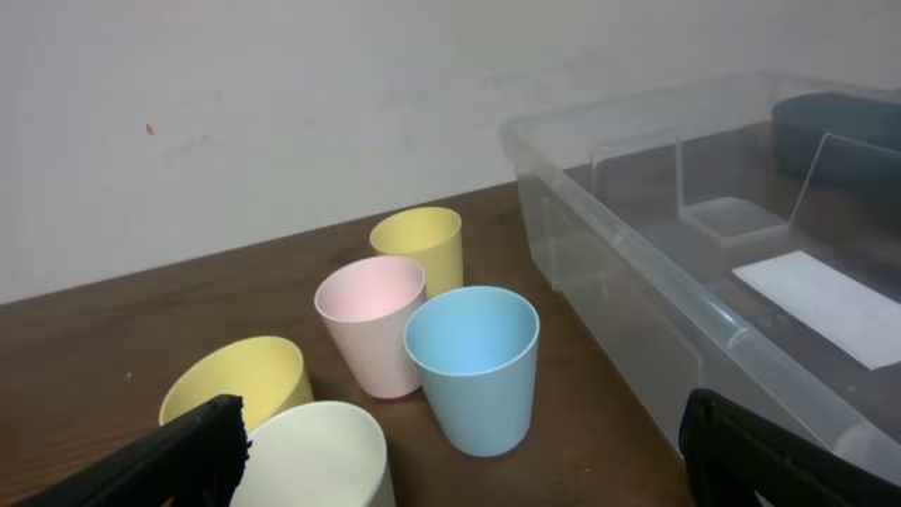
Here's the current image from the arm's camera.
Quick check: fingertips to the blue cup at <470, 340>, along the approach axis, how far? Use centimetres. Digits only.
17.4
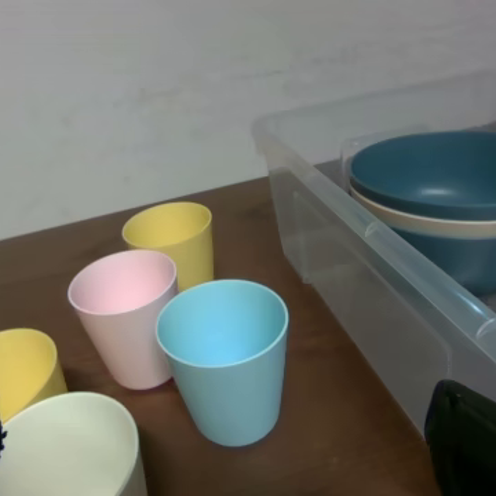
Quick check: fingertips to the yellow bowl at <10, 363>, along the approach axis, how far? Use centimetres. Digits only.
14.9
